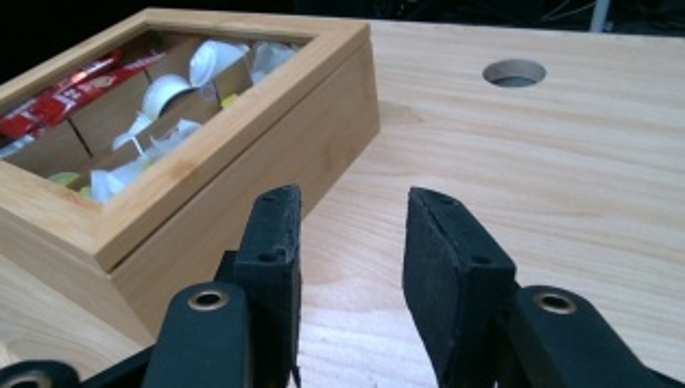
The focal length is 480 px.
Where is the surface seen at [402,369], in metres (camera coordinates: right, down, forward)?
(0.028, 0.083, 0.223)

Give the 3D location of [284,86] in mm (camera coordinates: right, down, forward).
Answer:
(-33, -61, 268)

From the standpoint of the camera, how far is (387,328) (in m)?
0.241

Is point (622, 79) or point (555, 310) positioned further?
point (622, 79)

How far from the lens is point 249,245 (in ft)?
0.257

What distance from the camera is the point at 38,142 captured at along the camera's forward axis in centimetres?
29.6

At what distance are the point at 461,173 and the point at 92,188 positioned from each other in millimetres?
226

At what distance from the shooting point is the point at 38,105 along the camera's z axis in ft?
1.048

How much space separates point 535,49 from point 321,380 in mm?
356

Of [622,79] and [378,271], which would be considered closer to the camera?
[378,271]

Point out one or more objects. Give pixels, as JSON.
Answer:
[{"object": "glass", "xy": [138, 97]}]

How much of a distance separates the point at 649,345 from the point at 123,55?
1.356 ft

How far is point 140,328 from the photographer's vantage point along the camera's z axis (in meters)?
0.221

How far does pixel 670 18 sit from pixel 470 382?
214.5cm

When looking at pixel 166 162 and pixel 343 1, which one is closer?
pixel 166 162

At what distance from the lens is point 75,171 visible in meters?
0.319

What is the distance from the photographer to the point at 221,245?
248 mm

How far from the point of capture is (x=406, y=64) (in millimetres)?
452
